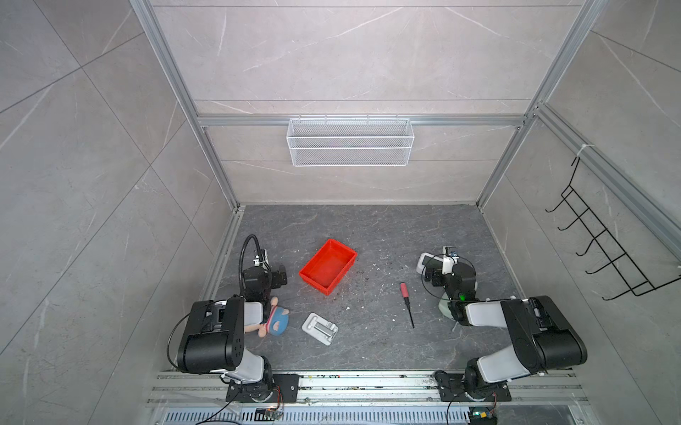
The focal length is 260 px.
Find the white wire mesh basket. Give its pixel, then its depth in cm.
(309, 141), 92.1 cm
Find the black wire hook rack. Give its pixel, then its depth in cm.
(618, 257), 63.6 cm
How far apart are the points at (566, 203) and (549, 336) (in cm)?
52.3
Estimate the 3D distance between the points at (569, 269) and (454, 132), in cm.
60.2
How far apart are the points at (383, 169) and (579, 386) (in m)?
0.968
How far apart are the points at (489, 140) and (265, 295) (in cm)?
100.9
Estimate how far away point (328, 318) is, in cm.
88.3
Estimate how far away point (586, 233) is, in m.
0.720
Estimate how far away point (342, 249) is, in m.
1.017
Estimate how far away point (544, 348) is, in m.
0.446
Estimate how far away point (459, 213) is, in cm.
120.8
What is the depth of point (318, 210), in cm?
121.3
